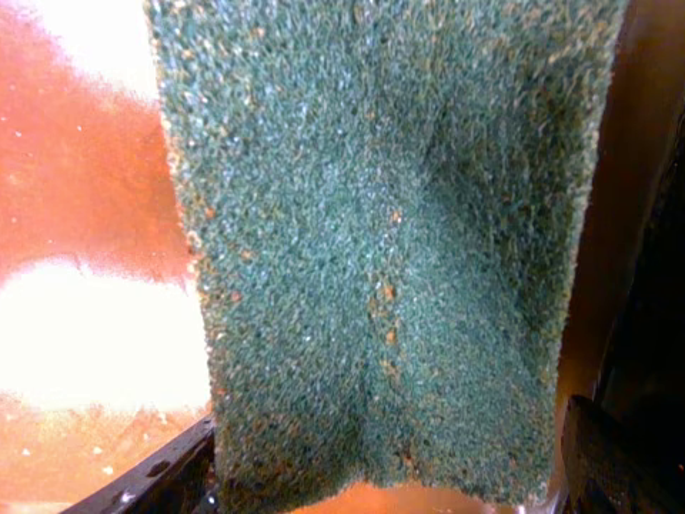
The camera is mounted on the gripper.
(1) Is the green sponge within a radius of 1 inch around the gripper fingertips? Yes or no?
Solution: No
